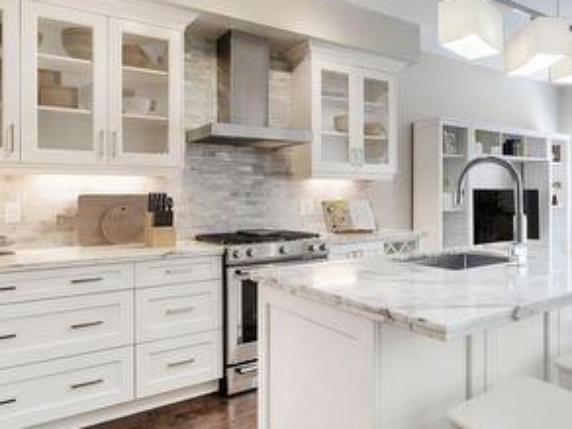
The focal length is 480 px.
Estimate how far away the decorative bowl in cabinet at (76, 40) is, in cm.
277.1
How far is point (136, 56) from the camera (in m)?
2.980
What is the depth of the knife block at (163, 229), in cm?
293.6
